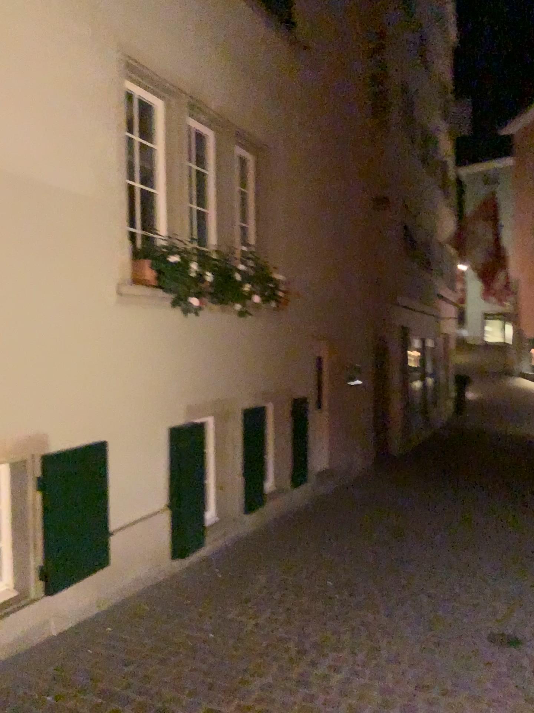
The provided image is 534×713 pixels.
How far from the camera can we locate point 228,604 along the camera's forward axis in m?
4.00

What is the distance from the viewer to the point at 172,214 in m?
4.89

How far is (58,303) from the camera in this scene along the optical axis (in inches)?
141

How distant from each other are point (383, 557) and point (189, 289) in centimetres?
272

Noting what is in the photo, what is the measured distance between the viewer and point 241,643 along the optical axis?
346cm

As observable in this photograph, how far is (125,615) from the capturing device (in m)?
3.80

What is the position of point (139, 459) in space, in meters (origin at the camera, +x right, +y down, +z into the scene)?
(-0.91, 0.80, 4.27)

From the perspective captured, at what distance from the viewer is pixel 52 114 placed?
3496 millimetres

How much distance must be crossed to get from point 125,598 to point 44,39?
356 cm

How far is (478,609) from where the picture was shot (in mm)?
3992

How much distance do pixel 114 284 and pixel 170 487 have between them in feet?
5.24

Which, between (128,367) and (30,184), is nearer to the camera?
(30,184)

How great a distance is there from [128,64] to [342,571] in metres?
4.07

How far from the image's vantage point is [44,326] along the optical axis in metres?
3.48

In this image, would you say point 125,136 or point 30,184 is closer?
point 30,184

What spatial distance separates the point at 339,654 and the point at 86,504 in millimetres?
1743

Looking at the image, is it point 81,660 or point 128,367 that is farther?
point 128,367

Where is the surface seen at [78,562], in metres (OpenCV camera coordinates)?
(-1.15, 1.31, 3.64)

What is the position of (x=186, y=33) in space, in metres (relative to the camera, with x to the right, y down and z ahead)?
(-0.67, -2.64, 4.97)

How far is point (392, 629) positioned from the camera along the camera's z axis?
3.68m

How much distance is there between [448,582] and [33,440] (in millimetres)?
3141
